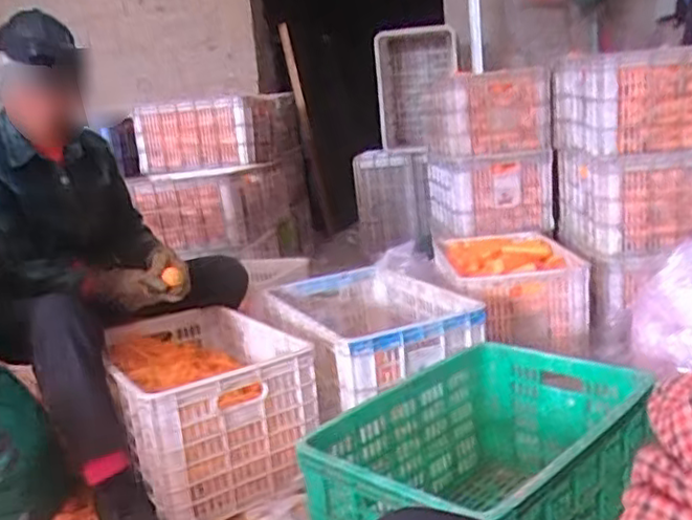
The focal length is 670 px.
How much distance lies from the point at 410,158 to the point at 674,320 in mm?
1779

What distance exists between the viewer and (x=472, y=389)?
4.074 feet

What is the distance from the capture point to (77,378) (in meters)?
1.352

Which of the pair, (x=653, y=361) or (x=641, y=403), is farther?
(x=653, y=361)

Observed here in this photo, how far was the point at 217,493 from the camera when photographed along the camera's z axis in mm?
1229

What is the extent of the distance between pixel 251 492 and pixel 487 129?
1.296m

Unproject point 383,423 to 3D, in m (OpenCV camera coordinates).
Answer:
(0.062, 0.265, 1.089)

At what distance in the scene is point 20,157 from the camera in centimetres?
152.1

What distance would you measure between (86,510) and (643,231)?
1.439 meters

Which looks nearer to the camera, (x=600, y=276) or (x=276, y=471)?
(x=276, y=471)

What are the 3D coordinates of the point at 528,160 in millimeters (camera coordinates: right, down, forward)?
(566, -307, 2056)

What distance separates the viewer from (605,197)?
171.9 cm

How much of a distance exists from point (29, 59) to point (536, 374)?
127.7cm

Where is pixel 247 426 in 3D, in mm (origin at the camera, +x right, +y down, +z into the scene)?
(-182, 308, 1256)

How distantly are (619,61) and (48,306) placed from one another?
1.392 metres

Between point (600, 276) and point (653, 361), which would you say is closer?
point (653, 361)

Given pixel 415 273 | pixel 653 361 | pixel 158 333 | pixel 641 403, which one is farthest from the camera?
pixel 415 273

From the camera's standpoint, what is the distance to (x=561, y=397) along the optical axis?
46.45 inches

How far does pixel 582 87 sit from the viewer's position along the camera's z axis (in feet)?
5.930

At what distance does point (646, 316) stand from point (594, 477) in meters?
0.464

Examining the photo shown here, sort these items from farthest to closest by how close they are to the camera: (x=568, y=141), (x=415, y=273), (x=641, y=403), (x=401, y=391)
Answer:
1. (x=415, y=273)
2. (x=568, y=141)
3. (x=401, y=391)
4. (x=641, y=403)

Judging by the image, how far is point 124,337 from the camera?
1589 millimetres

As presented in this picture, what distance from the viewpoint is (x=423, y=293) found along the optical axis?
1.601 meters
